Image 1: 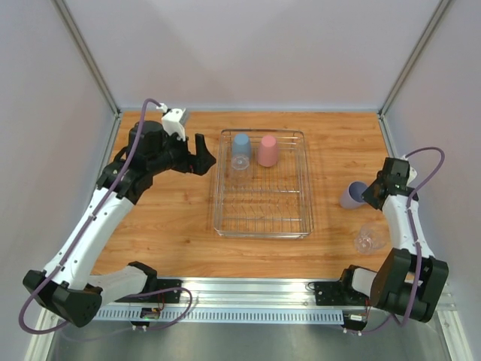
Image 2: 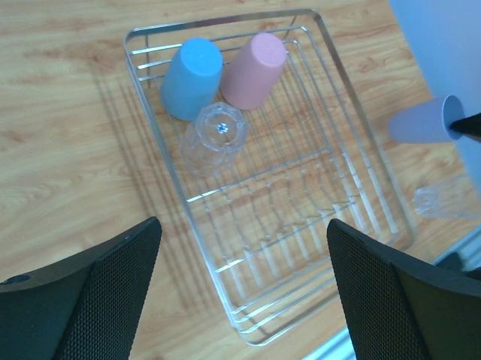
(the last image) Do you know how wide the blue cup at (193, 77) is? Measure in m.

0.067 m.

